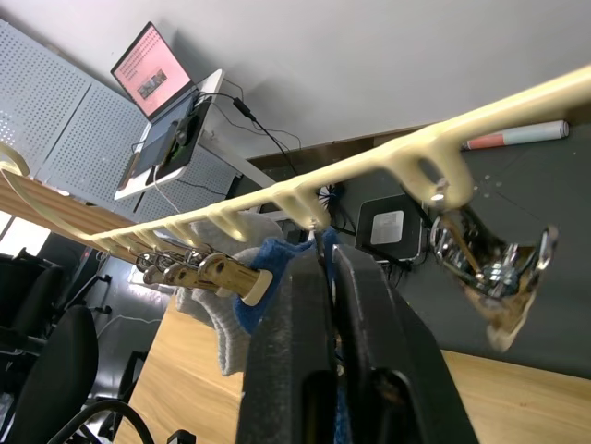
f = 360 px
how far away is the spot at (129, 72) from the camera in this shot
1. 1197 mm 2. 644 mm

1. 1197 mm

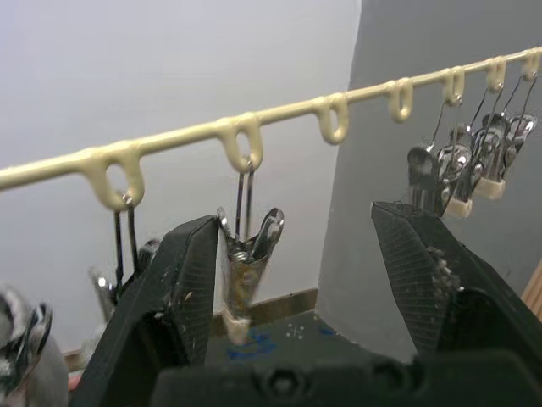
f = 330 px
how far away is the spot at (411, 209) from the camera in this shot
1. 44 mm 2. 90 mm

2. 90 mm

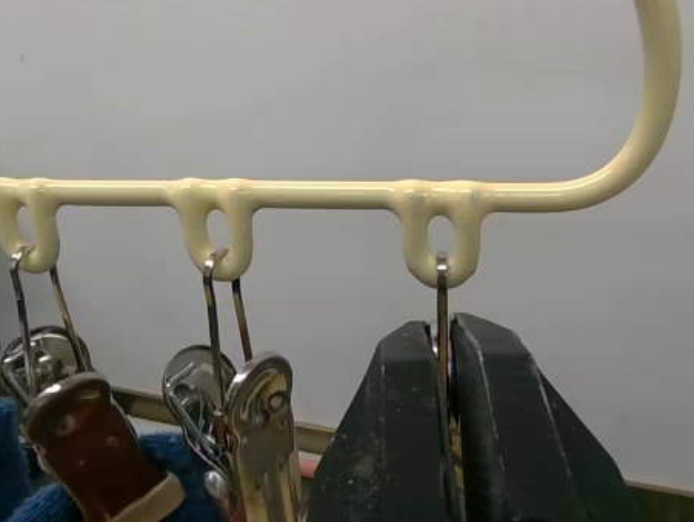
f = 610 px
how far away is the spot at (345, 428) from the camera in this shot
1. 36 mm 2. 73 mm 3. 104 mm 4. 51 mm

2. 73 mm

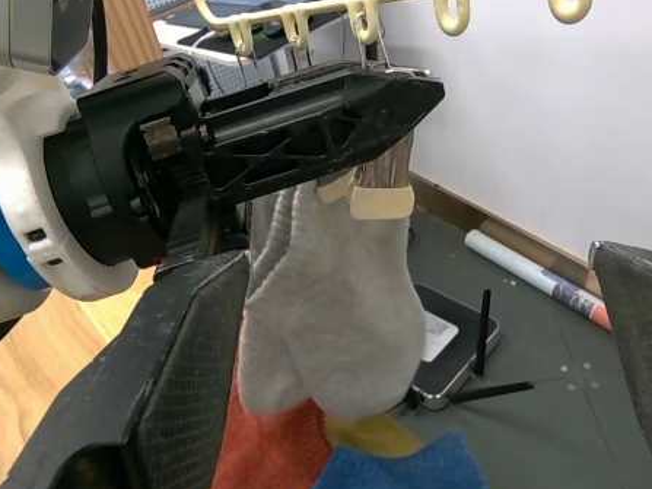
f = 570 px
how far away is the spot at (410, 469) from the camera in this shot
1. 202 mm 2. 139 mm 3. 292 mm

3. 292 mm

